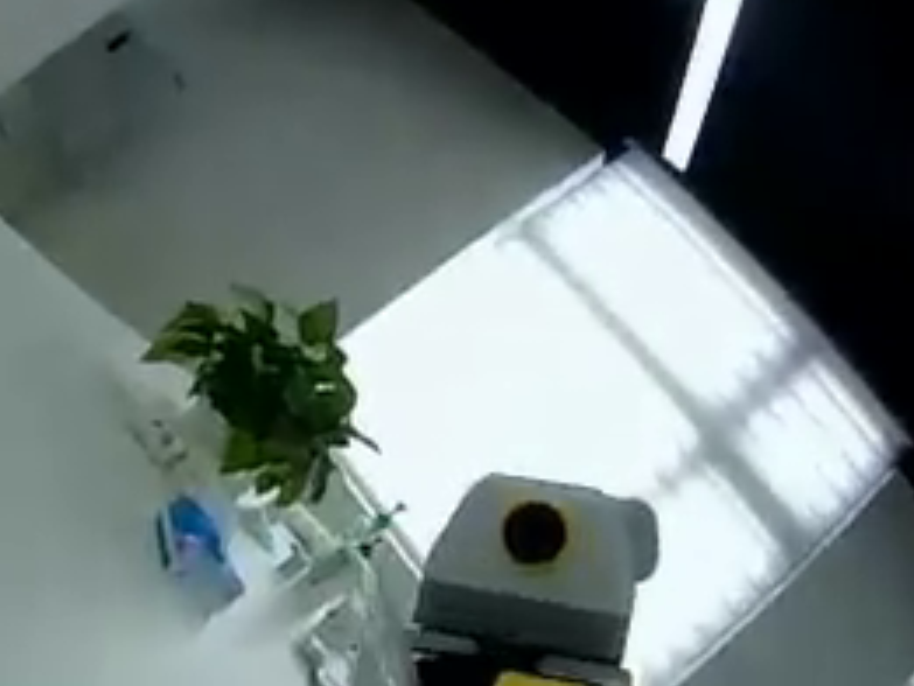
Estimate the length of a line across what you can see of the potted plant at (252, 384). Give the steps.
Physical size ≈ 39.0 cm
Edges: (235, 296), (277, 506)
Size in pixels = sqrt((277 - 235)^2 + (506 - 296)^2) = 214 px
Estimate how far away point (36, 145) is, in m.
2.909
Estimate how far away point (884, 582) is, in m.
2.327
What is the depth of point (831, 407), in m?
2.498
